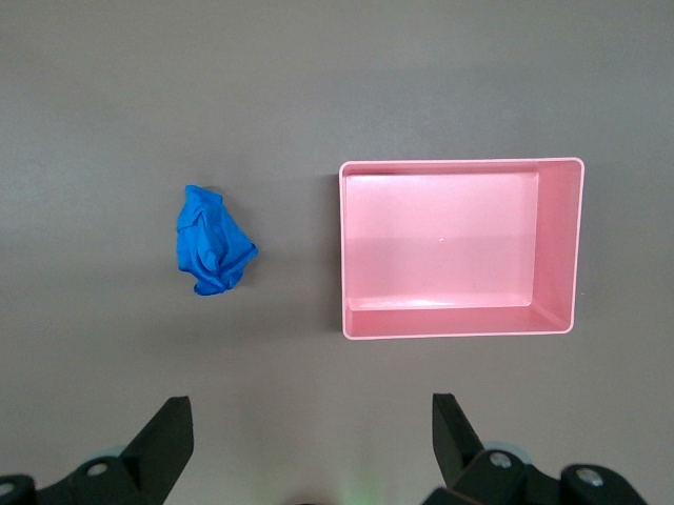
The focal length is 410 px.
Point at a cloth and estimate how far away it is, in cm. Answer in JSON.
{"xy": [214, 249], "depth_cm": 57.4}
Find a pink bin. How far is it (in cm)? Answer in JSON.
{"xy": [459, 247], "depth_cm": 63.2}
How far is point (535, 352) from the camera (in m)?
0.661
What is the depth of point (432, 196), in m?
0.620
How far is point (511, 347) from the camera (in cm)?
65.9
